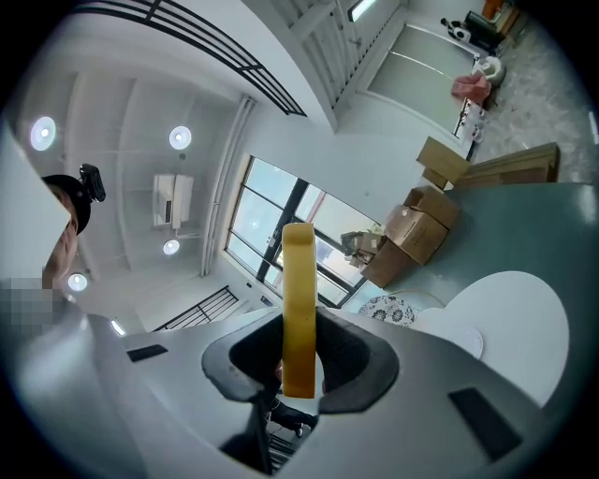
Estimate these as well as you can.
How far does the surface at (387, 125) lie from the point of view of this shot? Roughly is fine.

From where the picture was taken, the surface at (387, 125) is about 1.99 m away.

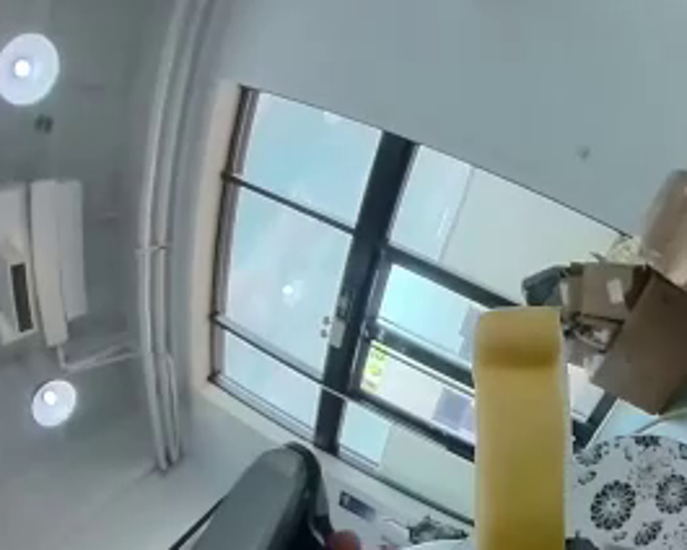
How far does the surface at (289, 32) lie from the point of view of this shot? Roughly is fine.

From where the picture was taken, the surface at (289, 32) is about 3.38 m away.

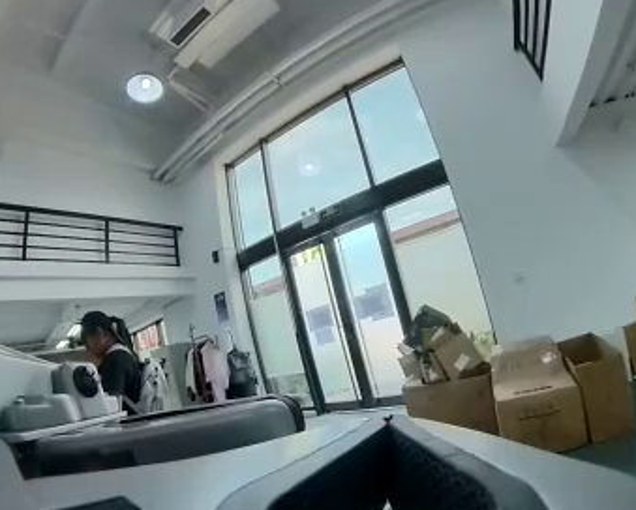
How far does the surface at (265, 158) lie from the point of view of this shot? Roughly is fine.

From where the picture was taken, the surface at (265, 158) is about 4.59 m away.

